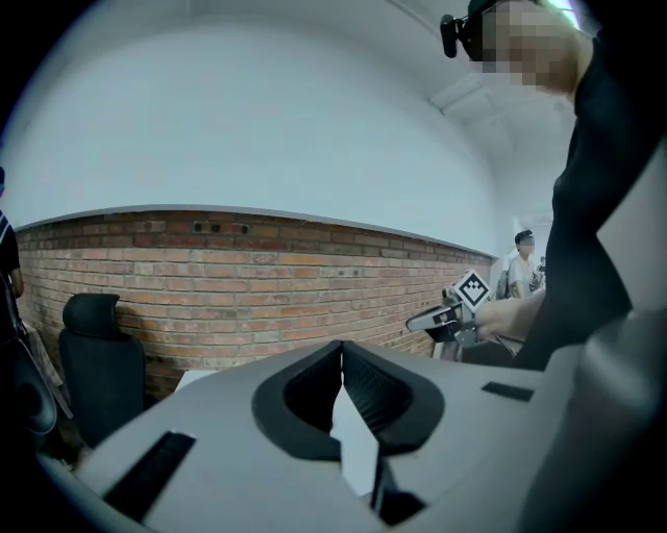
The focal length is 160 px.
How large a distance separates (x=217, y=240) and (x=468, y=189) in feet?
6.341

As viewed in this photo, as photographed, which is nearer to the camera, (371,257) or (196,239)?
(196,239)

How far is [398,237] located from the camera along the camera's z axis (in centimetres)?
93.7

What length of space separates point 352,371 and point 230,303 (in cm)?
67.0

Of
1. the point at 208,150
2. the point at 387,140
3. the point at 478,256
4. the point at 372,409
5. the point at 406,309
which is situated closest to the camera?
the point at 372,409

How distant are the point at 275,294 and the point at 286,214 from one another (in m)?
0.339

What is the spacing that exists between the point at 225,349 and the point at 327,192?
80.5cm

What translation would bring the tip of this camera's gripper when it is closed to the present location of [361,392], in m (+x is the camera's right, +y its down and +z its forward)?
(0.008, 0.026, -0.027)

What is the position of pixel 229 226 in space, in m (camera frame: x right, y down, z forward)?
(-0.433, -0.164, 0.567)

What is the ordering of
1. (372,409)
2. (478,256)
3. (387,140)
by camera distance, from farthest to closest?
(478,256), (387,140), (372,409)

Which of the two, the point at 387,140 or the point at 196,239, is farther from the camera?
the point at 387,140

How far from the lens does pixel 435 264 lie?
1126mm

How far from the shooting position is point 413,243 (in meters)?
0.997

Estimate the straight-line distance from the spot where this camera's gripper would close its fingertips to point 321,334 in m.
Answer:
0.715

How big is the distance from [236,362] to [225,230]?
59.1 cm

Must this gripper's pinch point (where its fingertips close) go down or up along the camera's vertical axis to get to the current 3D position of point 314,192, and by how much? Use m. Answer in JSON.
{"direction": "up", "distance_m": 0.335}

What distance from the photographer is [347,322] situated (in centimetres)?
81.8

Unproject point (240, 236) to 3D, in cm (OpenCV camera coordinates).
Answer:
(-39.2, -12.1, 58.8)

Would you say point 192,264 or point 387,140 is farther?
point 387,140

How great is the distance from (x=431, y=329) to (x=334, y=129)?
0.842 meters

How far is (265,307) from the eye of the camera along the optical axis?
642mm

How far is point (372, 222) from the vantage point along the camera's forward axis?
2.224 ft

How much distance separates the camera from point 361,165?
640mm

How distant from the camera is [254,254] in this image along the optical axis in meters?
0.617

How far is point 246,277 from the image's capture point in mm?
607

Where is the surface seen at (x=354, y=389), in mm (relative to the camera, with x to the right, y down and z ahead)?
(13, 83, 89)

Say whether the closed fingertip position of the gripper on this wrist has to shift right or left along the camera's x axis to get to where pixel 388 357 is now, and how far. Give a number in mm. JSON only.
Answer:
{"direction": "right", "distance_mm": 23}
